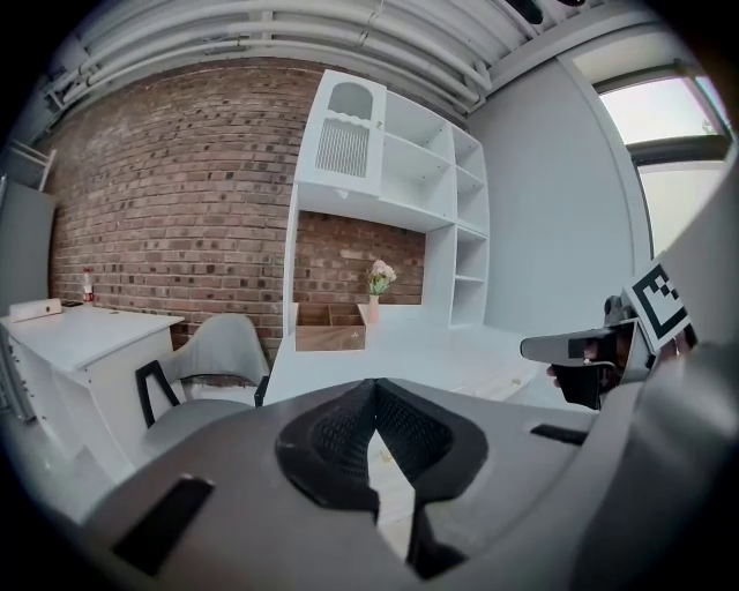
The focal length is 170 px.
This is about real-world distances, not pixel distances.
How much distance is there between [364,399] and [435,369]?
36.3 centimetres

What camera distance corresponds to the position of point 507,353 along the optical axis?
0.488 meters

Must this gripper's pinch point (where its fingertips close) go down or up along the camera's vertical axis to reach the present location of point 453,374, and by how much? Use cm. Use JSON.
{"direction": "down", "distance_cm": 13.9}

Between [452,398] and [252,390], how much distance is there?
1.054m

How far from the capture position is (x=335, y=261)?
0.874m

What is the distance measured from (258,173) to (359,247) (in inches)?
25.90

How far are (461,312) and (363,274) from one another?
0.656 metres

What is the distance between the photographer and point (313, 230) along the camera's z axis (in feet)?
2.682

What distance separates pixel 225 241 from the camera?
0.667m

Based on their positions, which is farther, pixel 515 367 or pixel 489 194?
pixel 489 194

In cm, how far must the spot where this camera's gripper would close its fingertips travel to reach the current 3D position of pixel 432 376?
30.7

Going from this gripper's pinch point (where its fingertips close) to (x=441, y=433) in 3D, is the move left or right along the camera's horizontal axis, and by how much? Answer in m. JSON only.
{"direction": "right", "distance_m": 0.020}

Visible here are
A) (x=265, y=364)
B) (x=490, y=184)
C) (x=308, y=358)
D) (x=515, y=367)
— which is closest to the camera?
(x=308, y=358)

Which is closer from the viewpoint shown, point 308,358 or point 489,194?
point 308,358

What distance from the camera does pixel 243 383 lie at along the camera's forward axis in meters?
0.745

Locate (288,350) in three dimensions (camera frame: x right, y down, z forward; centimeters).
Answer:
(-22.4, 15.5, 43.4)

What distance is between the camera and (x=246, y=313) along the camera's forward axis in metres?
0.733

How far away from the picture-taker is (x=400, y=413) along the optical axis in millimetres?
79

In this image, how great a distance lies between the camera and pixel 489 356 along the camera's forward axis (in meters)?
0.476

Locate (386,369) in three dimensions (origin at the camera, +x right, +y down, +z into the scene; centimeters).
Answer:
(3.5, 17.7, 38.1)

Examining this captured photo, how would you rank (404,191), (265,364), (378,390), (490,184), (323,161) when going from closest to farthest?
1. (378,390)
2. (323,161)
3. (265,364)
4. (404,191)
5. (490,184)

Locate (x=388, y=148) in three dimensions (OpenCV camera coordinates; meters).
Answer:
(0.080, -0.668, 0.667)

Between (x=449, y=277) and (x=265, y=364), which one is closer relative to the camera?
(x=265, y=364)

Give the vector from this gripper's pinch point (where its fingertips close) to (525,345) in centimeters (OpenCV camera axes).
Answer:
(18.0, 1.1, 5.7)

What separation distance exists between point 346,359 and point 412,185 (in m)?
0.993

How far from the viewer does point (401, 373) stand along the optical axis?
1.206 ft

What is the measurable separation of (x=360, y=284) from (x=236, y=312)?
64.6 cm
